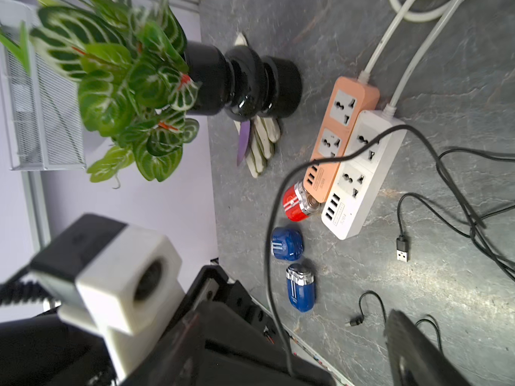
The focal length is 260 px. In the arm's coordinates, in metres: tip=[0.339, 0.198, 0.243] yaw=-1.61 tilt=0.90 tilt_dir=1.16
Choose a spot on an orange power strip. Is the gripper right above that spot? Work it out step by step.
Orange power strip: at (340, 135)
Spot straight below the gripper: (481, 210)
Gap right in the picture ≈ -0.148 m
Gap up in the picture ≈ 0.066 m
Picture right, in the arm's axes = (cos(yaw), sin(yaw)) = (cos(-1.61), sin(-1.61)) = (-0.039, -0.999)
Picture up, in the arm's axes = (-sin(yaw), cos(yaw)) = (0.999, -0.039)
Move = gap right × picture right + gap up × picture up = -0.148 × (-0.039, -0.999) + 0.066 × (0.999, -0.039) = (0.072, 0.145) m
Goal = tip + move = (0.339, 0.198) + (0.072, 0.145) = (0.411, 0.343) m
Distance to move = √(0.072² + 0.145²) = 0.162 m
Lined up (within 0.02 m)? 0.162 ≥ 0.02, so no
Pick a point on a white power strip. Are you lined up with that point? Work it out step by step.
White power strip: at (360, 174)
Spot straight below the gripper: (481, 210)
Gap right in the picture ≈ -0.116 m
Gap up in the picture ≈ 0.022 m
Picture right, in the arm's axes = (cos(yaw), sin(yaw)) = (cos(-1.61), sin(-1.61)) = (-0.039, -0.999)
Picture up, in the arm's axes = (-sin(yaw), cos(yaw)) = (0.999, -0.039)
Move = gap right × picture right + gap up × picture up = -0.116 × (-0.039, -0.999) + 0.022 × (0.999, -0.039) = (0.027, 0.115) m
Goal = tip + move = (0.339, 0.198) + (0.027, 0.115) = (0.366, 0.313) m
Distance to move = √(0.027² + 0.115²) = 0.118 m
Lined up (within 0.02 m)? 0.118 ≥ 0.02, so no
